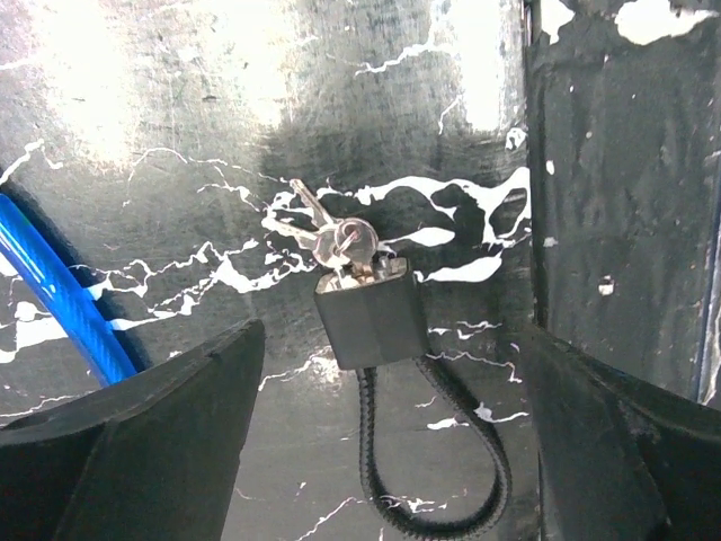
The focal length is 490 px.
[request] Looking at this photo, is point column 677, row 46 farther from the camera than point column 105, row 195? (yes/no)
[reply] no
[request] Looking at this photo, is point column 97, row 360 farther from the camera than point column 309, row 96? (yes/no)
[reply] yes
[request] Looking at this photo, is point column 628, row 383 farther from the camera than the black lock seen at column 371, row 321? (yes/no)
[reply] no
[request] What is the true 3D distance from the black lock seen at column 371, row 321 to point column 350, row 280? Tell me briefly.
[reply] My estimate is 1.6 cm.
